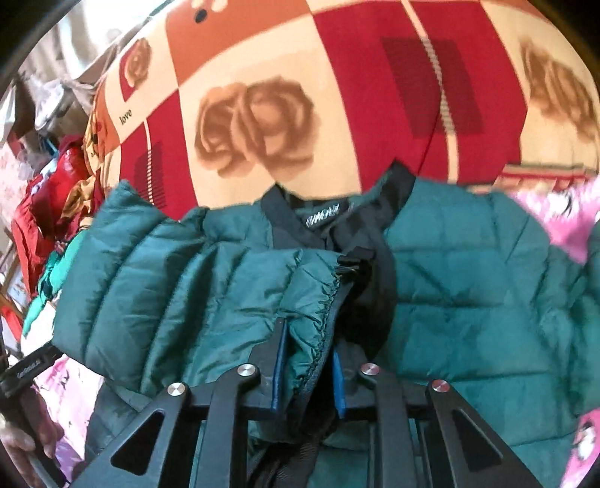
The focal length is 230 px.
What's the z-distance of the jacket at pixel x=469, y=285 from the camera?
About 14.1 centimetres.

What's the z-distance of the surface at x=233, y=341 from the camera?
About 12.9 centimetres.

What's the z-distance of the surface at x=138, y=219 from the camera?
About 15.3 centimetres.

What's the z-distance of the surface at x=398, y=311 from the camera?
About 15.1 centimetres.

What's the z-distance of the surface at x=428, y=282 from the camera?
About 15.7 centimetres.

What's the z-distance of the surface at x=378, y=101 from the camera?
About 21.2 centimetres.

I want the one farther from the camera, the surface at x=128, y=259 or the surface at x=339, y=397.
The surface at x=128, y=259.

